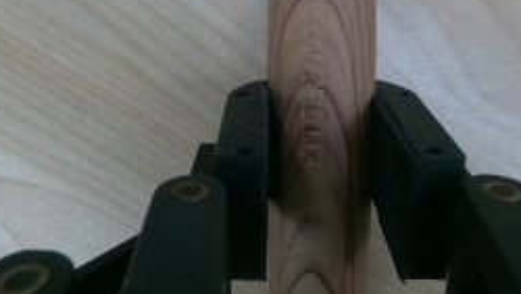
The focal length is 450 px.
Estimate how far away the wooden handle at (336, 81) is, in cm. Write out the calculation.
Real span: about 2.1 cm
Edges: (269, 81), (374, 81)
Span in pixels = 374 - 269 = 105 px
Distance from the camera = focal length * real span / span in pixels = 450 * 2.1 / 105 = 9.0 cm
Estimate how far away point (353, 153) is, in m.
0.09
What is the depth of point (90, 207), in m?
0.12
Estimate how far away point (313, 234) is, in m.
0.09
